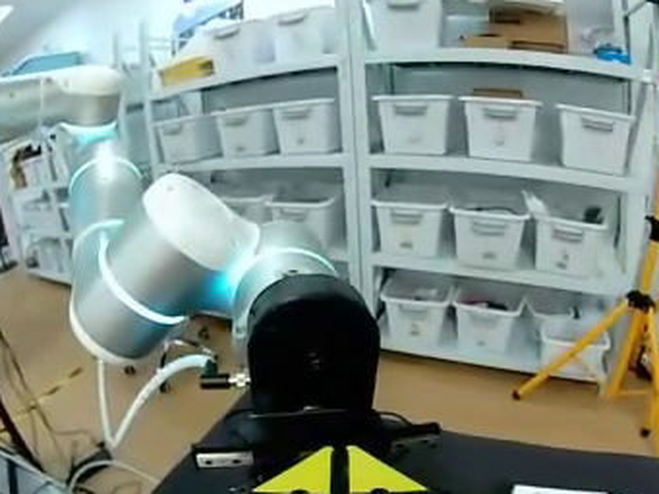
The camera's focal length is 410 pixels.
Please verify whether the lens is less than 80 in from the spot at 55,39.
no
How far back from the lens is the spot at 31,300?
Maybe 296.6 cm.
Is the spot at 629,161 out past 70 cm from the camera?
yes
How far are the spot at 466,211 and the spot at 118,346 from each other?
Roughly 134.9 cm in a straight line.
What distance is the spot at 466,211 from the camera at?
145.1 cm, roughly.
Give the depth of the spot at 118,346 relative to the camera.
The spot at 118,346 sits about 30.9 cm away.
